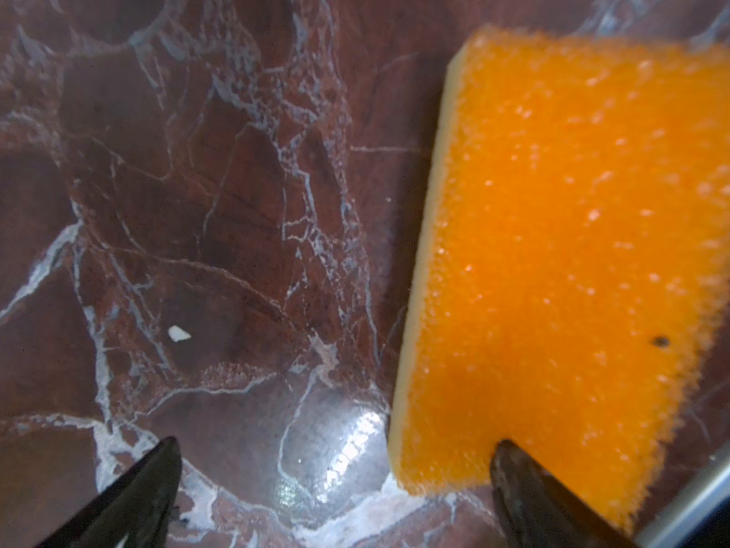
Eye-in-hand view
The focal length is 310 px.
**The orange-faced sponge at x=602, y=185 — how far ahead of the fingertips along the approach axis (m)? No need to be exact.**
0.01

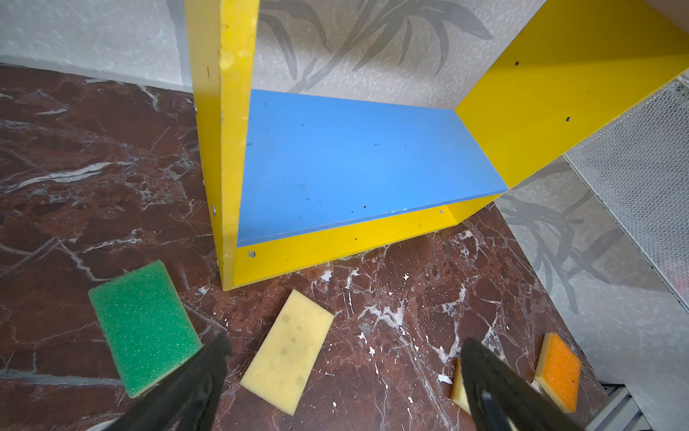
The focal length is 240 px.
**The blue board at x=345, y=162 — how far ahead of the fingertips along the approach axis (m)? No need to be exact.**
0.26

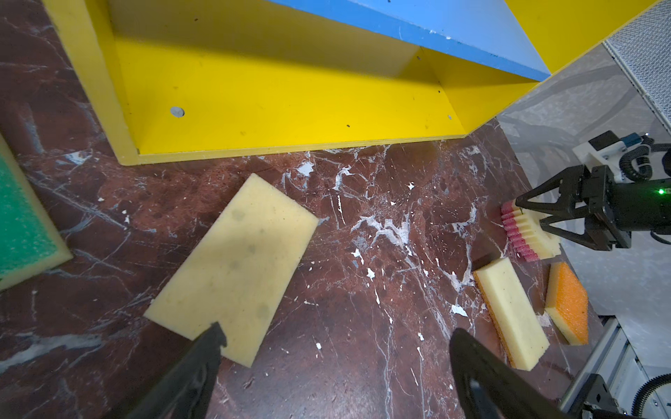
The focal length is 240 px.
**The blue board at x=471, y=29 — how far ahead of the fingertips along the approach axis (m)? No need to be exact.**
0.21

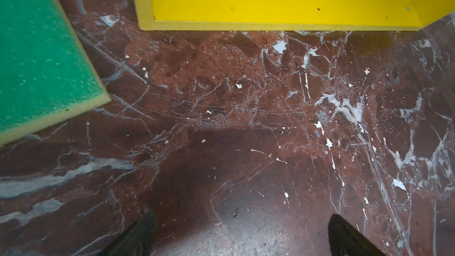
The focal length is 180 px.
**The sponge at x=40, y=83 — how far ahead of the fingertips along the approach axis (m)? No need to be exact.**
0.05

